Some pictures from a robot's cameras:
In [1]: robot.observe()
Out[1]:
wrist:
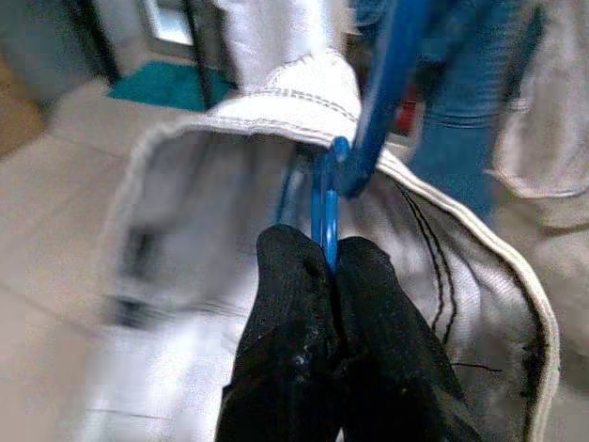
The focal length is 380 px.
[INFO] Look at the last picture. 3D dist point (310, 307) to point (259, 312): 0.9 cm
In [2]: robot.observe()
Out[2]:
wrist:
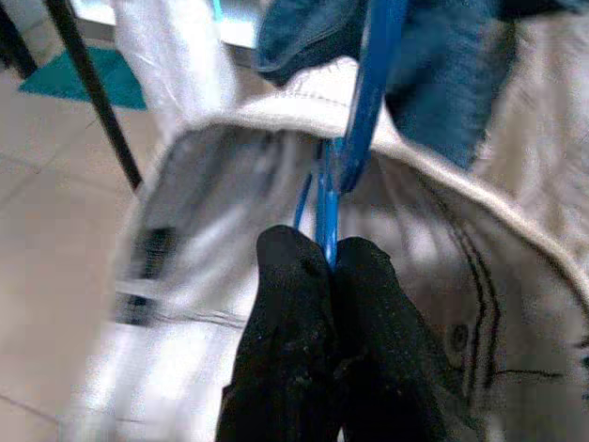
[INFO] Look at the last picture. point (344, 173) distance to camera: 8.3 cm
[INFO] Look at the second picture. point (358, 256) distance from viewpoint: 8.1 cm
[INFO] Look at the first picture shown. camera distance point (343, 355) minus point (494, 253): -3.3 cm
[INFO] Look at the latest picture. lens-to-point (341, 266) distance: 8.1 cm
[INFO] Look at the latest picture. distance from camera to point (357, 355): 6.2 cm
